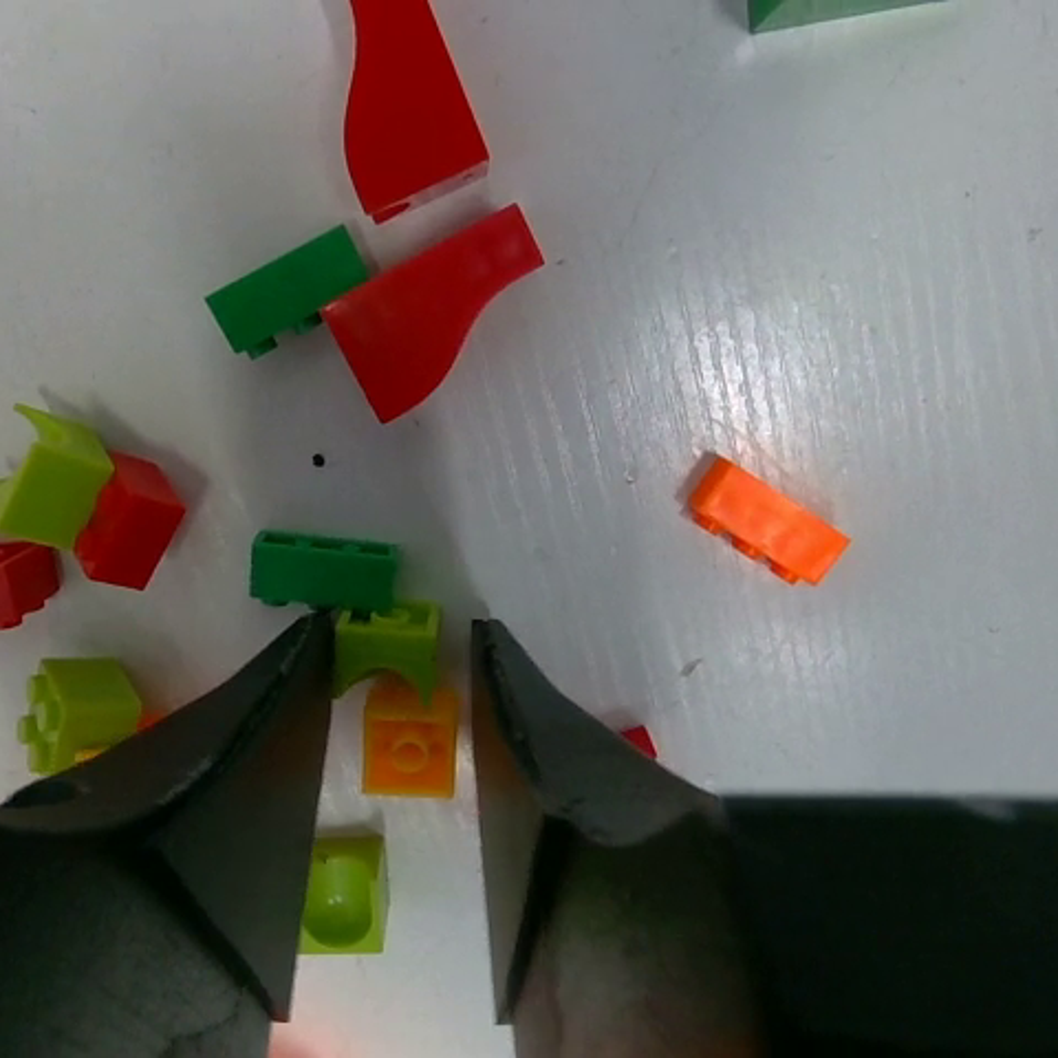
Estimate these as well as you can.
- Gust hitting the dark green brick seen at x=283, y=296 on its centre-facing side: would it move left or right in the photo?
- left
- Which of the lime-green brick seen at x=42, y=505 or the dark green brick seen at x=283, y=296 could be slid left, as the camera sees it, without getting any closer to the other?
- the lime-green brick
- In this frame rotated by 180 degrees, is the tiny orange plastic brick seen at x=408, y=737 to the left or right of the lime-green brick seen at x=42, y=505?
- left
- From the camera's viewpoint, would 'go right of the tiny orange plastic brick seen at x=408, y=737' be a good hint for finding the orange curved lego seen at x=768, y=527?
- yes
